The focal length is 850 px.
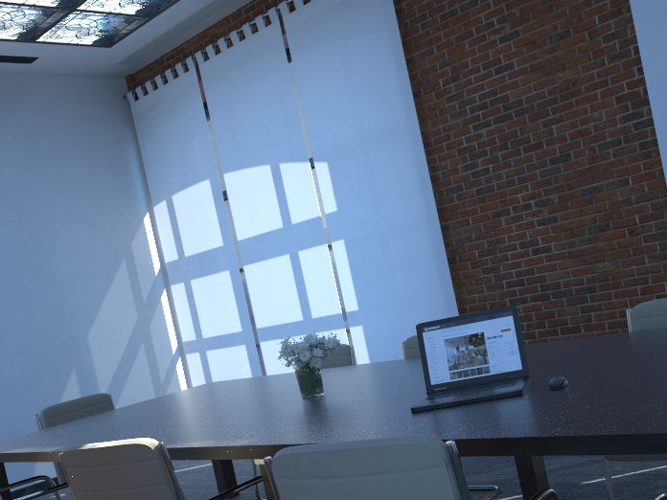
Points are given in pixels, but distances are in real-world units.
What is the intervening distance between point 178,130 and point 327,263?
238cm

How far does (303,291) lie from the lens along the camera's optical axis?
25.4ft

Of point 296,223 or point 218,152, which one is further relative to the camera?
point 218,152

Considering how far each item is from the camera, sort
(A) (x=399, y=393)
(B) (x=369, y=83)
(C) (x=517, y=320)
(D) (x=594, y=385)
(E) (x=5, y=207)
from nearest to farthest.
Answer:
(D) (x=594, y=385) < (C) (x=517, y=320) < (A) (x=399, y=393) < (B) (x=369, y=83) < (E) (x=5, y=207)

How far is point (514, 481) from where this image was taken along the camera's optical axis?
4.72m

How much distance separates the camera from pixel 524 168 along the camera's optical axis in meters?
6.05

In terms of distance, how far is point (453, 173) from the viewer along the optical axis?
6496mm

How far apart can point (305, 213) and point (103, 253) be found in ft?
8.15

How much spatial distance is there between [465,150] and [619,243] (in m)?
1.41

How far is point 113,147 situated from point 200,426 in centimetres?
599

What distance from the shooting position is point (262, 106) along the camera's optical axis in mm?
7834

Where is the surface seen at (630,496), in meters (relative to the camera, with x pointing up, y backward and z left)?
(-1.19, -3.99, -1.44)

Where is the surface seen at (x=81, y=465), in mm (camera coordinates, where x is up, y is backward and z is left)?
(-779, -3076, 909)

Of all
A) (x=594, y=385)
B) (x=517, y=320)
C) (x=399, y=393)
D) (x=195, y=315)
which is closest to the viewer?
(x=594, y=385)

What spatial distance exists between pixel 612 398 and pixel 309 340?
1.80 m

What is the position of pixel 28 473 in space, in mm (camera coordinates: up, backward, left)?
(-2078, -7913, 2828)

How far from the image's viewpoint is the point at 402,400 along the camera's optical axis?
3224mm

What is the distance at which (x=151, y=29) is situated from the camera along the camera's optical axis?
8.14 m

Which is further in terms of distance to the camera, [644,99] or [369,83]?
[369,83]

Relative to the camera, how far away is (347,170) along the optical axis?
23.5 feet

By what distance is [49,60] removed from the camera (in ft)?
27.7

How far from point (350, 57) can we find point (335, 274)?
217cm

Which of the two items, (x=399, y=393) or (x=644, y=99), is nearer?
(x=399, y=393)
